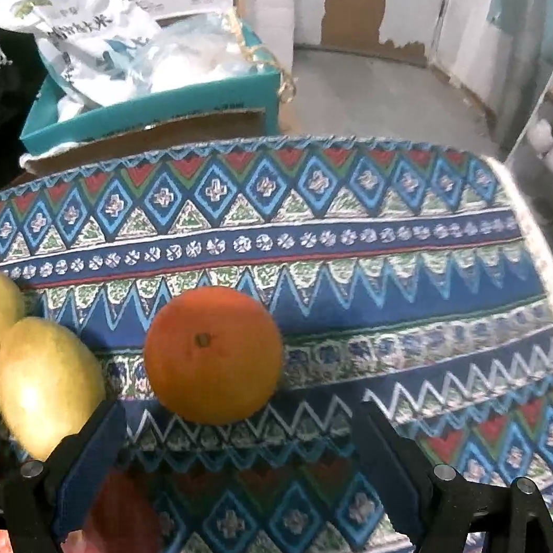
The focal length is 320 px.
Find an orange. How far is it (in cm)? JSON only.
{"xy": [212, 348], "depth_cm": 12.9}
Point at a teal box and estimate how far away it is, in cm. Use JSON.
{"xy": [252, 91], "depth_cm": 32.9}
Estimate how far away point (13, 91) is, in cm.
34.8
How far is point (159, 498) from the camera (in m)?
0.15
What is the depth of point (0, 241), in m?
0.21
